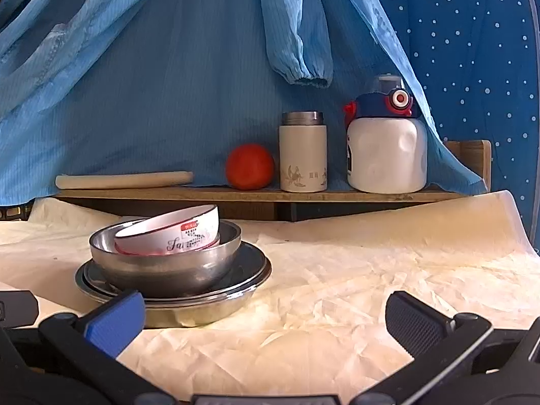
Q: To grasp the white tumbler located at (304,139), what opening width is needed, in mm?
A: 64 millimetres
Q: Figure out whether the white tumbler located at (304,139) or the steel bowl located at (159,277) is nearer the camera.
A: The steel bowl
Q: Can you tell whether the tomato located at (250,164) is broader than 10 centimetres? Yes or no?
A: No
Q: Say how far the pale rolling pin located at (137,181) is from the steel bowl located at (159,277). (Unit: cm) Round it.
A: 35 centimetres
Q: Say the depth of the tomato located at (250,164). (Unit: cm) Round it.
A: 52 centimetres
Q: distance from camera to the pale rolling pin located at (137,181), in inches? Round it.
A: 22 inches
